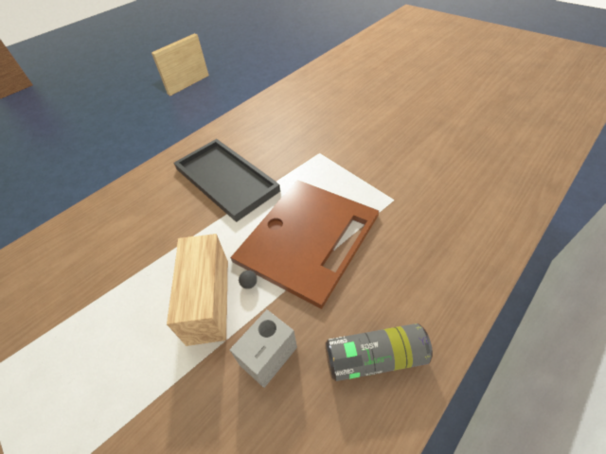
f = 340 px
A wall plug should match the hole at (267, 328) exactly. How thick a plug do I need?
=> 24mm.
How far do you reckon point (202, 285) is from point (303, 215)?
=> 236mm.
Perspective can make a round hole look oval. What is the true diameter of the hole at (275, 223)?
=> 29mm.
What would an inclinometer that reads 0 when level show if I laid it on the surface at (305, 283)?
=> 0 degrees.
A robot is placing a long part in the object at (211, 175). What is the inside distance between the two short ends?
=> 207mm.
